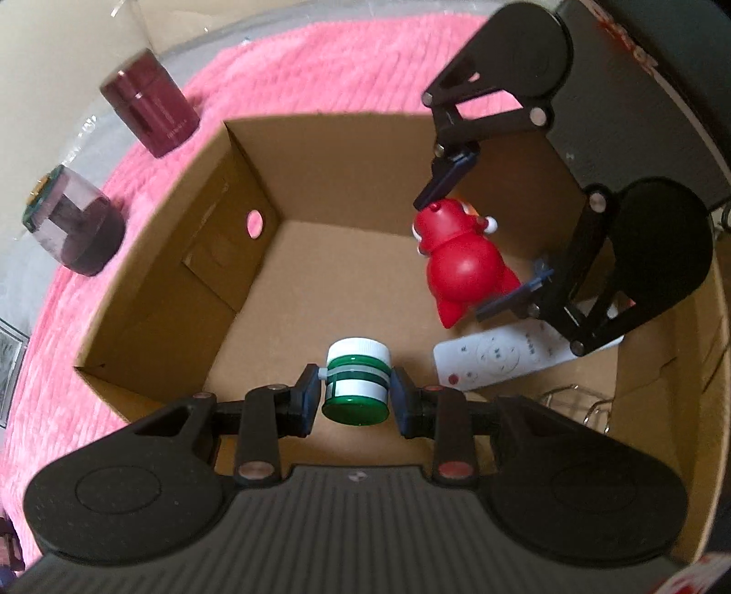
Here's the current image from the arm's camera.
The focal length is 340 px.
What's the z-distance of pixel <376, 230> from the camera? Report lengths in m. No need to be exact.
0.30 m

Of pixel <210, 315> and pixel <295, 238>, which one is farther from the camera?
Pixel <295, 238>

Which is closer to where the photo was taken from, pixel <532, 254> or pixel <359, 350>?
Pixel <359, 350>

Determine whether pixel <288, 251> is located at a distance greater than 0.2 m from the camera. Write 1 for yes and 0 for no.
1

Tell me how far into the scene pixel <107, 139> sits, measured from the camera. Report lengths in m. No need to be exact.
0.69 m

